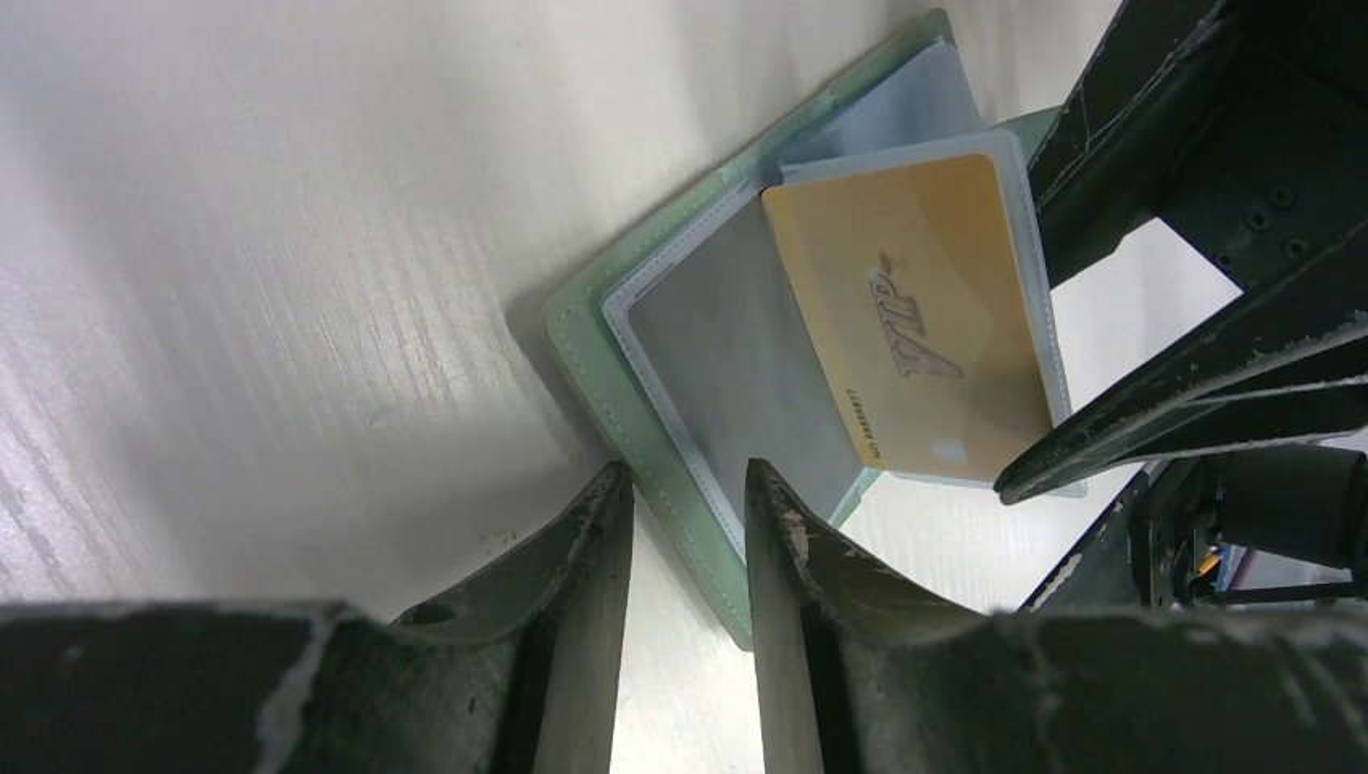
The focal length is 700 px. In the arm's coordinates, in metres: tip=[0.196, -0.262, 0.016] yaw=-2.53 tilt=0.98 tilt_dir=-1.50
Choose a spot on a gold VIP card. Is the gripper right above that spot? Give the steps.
Gold VIP card: at (891, 234)
Spot straight below the gripper: (672, 472)
Gap right in the image ≈ 0.036 m
Gap up in the image ≈ 0.051 m
Image right, in the arm's axes = (cos(yaw), sin(yaw)) = (cos(-2.53), sin(-2.53)) = (-0.819, -0.574)
Image up, in the arm's axes = (-sin(yaw), cos(yaw)) = (0.574, -0.819)
Move = gap right × image right + gap up × image up = 0.036 × (-0.819, -0.574) + 0.051 × (0.574, -0.819) = (0.000, -0.062) m
Goal = tip + move = (0.196, -0.262) + (0.000, -0.062) = (0.196, -0.324) m
Distance to move = √(0.000² + (-0.062)²) = 0.062 m
Lined up (within 0.02 m)? 0.062 ≥ 0.02, so no
